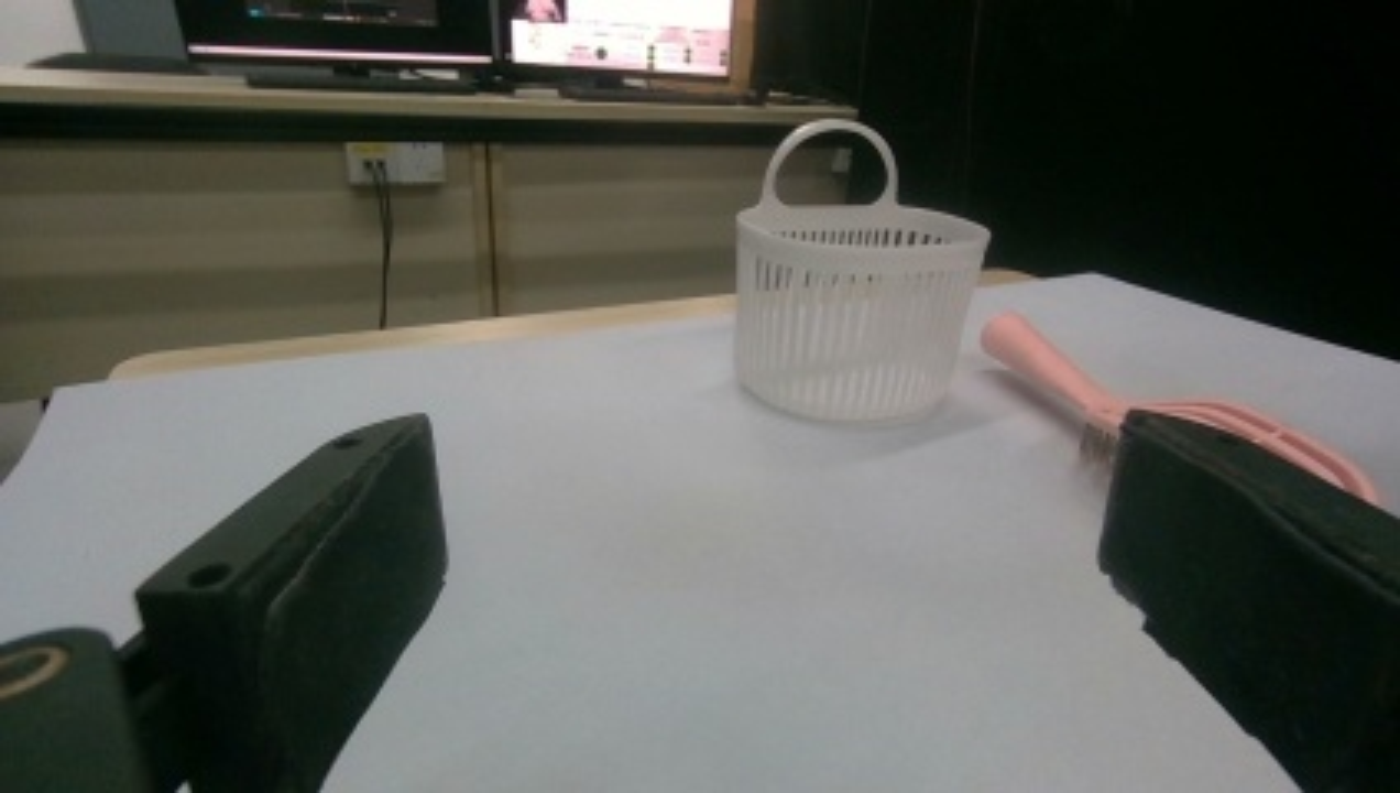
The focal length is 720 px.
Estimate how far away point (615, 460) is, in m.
0.324
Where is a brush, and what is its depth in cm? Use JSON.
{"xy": [1058, 371], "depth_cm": 39.2}
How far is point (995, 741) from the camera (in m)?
0.199
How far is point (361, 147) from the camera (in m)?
1.278
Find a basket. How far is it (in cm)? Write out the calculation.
Location: (856, 308)
Endpoints: (737, 245), (966, 307)
Apparent size = sqrt((966 - 737)^2 + (307 - 245)^2) = 237 px
Actual size ≈ 12.0 cm
Depth = focal length * actual size / apparent size = 720 * 12.0 / 237 = 36.5 cm
